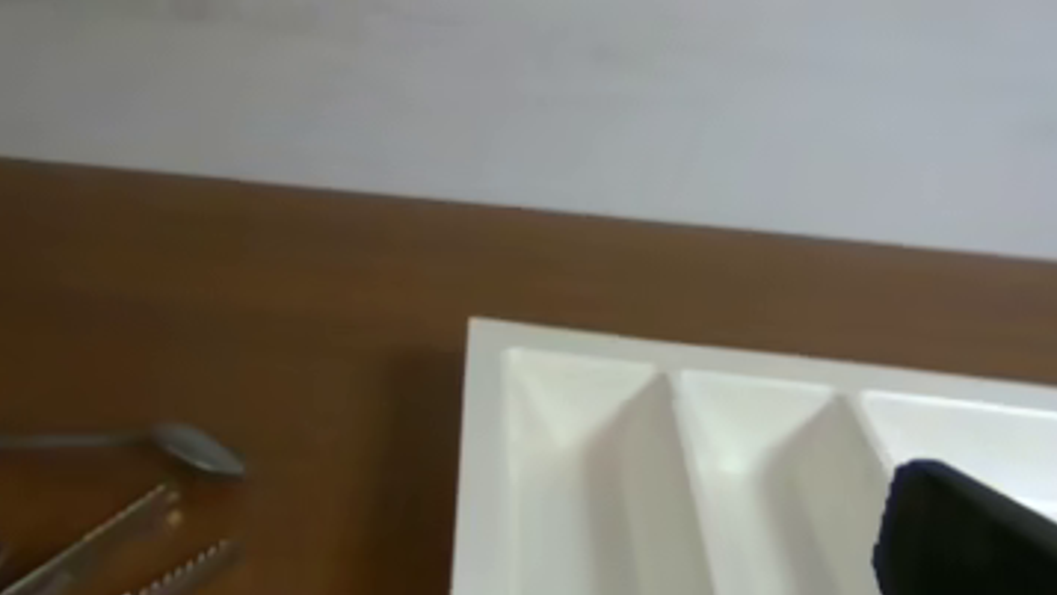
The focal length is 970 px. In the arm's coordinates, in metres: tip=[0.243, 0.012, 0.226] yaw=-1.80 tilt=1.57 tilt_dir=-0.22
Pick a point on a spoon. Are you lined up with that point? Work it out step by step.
Spoon: pixel (176, 439)
Spot straight below the gripper: below the picture
Error right in the picture: about -0.092 m
Error up in the picture: about 0.267 m
Picture right, in the arm's axes = (cos(yaw), sin(yaw)) = (cos(-1.80), sin(-1.80)) = (-0.227, -0.974)
Picture up, in the arm's axes = (-sin(yaw), cos(yaw)) = (0.974, -0.227)
Move = error right * picture right + error up * picture up = -0.092 * (-0.227, -0.974) + 0.267 * (0.974, -0.227) = (0.281, 0.029) m
Goal = tip + move = (0.243, 0.012) + (0.281, 0.029) = (0.524, 0.041) m
Length of the move = sqrt(0.281^2 + 0.029^2) = 0.282 m
Lined up (within 0.02 m)? 0.282 >= 0.02, so no
